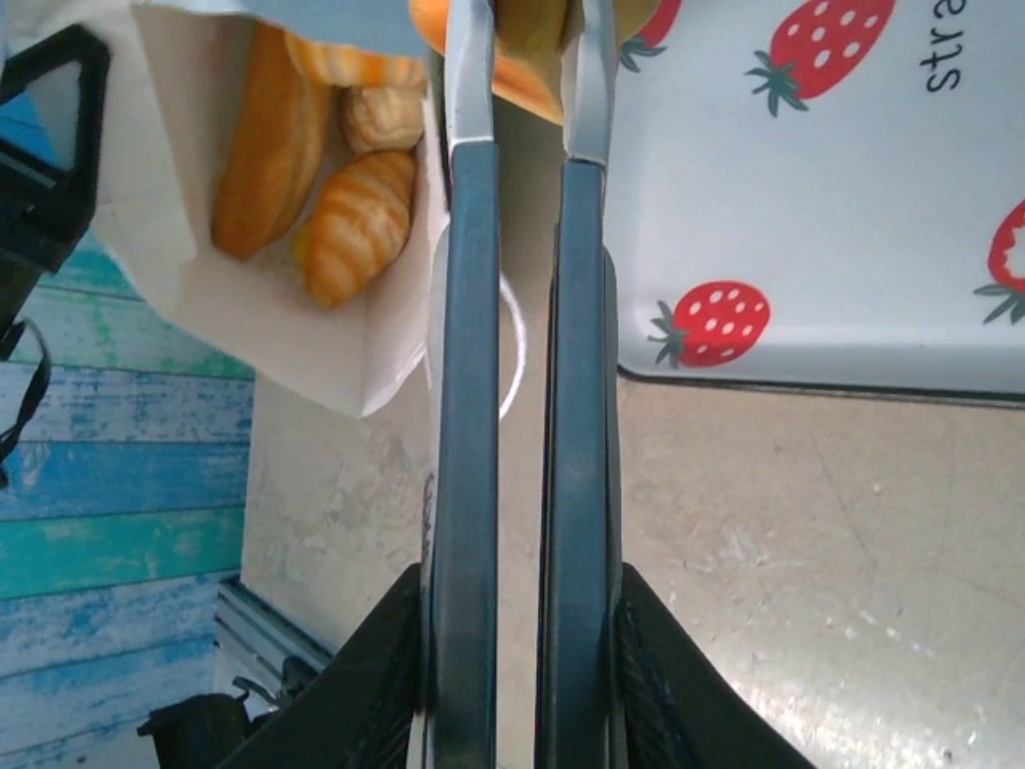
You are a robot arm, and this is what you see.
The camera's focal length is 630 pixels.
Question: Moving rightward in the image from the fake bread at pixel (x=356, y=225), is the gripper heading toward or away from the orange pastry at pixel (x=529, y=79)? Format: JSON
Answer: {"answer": "toward"}

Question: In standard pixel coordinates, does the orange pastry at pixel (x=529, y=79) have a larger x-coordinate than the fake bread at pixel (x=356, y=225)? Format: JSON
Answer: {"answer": "yes"}

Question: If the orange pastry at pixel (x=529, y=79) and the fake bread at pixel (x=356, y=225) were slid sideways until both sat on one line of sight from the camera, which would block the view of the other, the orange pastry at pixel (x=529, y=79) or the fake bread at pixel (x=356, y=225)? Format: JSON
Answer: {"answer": "the orange pastry"}

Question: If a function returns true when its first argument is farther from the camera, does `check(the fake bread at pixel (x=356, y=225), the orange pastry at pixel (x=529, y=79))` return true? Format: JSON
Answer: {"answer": "yes"}

